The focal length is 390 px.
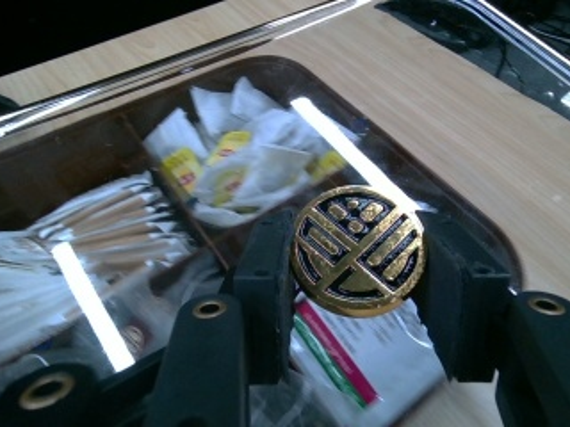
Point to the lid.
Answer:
[166, 80]

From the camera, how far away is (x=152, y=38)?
17.13 inches

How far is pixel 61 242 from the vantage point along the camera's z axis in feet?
0.76

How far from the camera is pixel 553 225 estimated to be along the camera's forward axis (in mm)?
268

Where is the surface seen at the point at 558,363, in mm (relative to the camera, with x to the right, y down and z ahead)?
(37, 21, 49)

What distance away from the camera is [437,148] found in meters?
0.32

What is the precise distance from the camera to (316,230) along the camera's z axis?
0.300 ft

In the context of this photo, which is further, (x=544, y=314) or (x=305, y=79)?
(x=305, y=79)

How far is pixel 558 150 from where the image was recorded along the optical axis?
1.015ft

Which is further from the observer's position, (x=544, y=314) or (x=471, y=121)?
(x=471, y=121)

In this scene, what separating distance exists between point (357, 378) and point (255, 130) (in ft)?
0.55

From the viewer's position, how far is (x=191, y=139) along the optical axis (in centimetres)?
27.3

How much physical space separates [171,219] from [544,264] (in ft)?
0.81

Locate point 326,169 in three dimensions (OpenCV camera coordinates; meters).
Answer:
(0.028, -0.029, 0.255)

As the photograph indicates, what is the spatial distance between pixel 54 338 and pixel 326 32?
38.4cm

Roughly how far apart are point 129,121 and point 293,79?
12.1 cm

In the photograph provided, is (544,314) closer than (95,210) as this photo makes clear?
Yes

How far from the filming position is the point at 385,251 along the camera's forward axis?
0.09 m
